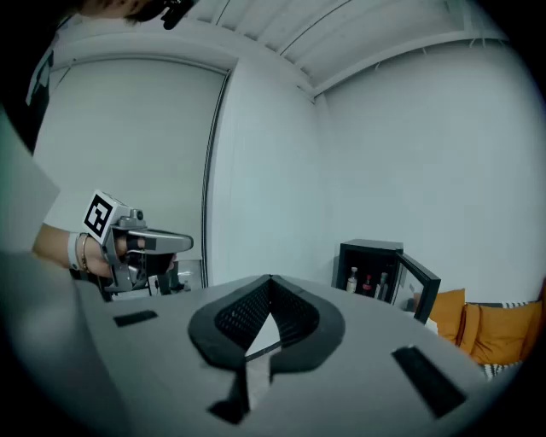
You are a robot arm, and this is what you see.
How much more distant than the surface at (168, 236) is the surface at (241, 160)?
In this image, the surface at (241, 160) is behind the surface at (168, 236) by roughly 60.9 cm.
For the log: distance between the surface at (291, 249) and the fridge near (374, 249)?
As the crow flies, the surface at (291, 249) to the fridge near (374, 249) is 59.3 cm.
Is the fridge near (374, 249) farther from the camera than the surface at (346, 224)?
Nope.
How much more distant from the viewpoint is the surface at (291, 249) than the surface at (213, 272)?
The surface at (291, 249) is more remote from the camera than the surface at (213, 272) by 34.8 cm.
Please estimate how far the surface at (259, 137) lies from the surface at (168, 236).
As the crow flies, the surface at (259, 137) to the surface at (168, 236) is 90.3 cm.
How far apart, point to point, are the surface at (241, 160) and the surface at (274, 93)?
In the real scene, the surface at (241, 160) and the surface at (274, 93) are separated by 82.1 cm, point to point.
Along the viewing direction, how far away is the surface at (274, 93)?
The range from the camera to the surface at (274, 93) is 93.9 cm.
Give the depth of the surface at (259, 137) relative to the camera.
Seen from the camera, the surface at (259, 137) lies at a depth of 85.1 cm.
